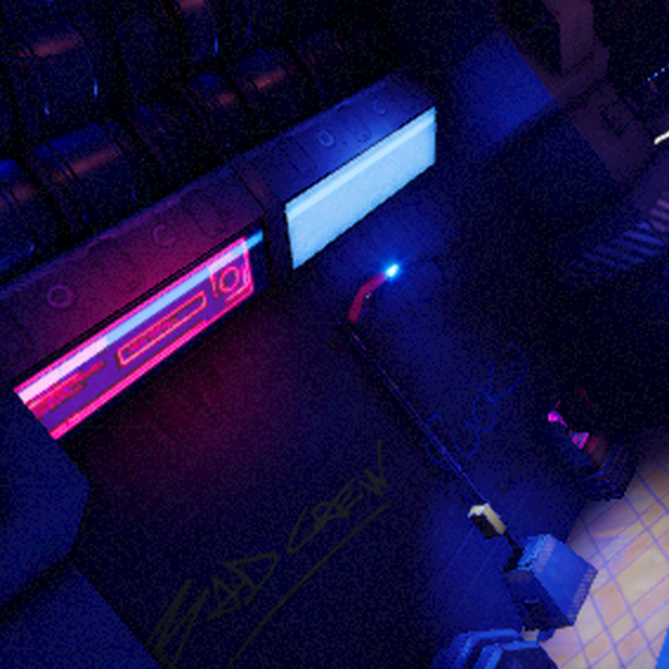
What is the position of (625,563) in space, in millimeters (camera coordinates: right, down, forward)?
(4705, 3587, 12400)

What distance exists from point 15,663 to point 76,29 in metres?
7.16

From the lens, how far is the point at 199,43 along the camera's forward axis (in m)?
11.4

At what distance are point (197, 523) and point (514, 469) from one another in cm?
581

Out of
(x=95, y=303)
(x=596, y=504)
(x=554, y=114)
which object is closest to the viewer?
(x=95, y=303)

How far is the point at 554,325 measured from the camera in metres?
15.6

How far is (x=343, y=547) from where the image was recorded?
12.2 m

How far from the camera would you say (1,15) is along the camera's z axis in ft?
28.6

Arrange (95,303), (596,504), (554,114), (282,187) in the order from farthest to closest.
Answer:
(596,504)
(554,114)
(282,187)
(95,303)

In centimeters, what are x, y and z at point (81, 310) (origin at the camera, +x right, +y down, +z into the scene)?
(-298, -40, 1011)

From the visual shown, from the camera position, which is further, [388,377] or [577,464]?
[577,464]

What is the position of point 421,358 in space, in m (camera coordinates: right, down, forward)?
(1.64, 0.35, 13.89)

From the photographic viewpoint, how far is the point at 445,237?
15.1 meters

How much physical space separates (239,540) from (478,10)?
951cm

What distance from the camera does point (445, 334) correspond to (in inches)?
564

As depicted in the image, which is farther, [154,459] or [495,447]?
[495,447]

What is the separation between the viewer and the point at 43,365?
9.91 m

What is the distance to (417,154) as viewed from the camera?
14.8m

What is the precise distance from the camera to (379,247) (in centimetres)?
1415

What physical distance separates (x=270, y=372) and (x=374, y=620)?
12.7 ft

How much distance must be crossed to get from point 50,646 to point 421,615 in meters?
6.51

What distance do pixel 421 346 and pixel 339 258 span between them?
2.19m

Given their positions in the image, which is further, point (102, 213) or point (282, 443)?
point (282, 443)
